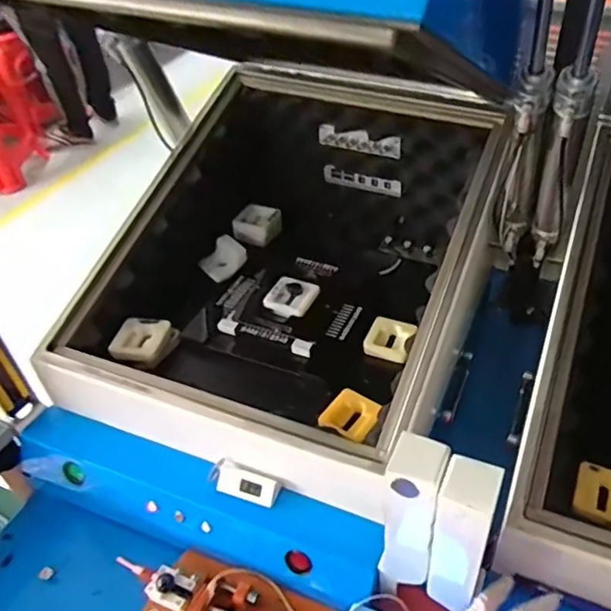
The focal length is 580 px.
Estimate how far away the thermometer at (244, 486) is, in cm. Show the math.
Edge pixels: (217, 473), (277, 498)
Actual size ≈ 6.0 cm
Apparent size = √((277 - 217)² + (498 - 473)²) = 65 px
Distance from the camera = focal length · actual size / apparent size = 580 · 6.0 / 65 = 53.5 cm
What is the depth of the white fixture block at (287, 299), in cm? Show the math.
Edge pixels: (301, 280), (278, 316)
Actual size ≈ 4.9 cm
Apparent size = √((301 - 278)² + (316 - 280)²) = 43 px
Distance from the camera = focal length · actual size / apparent size = 580 · 4.9 / 43 = 66.1 cm
